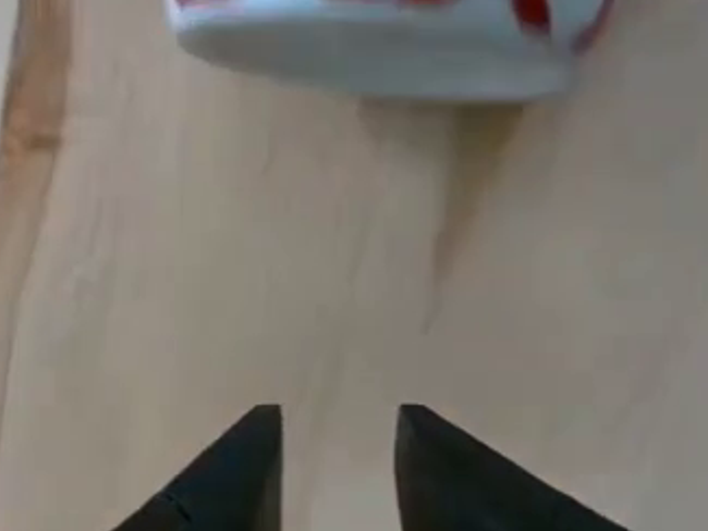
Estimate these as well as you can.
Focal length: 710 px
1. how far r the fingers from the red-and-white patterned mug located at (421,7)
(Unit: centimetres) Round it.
About 6 cm from the red-and-white patterned mug located at (421,7).
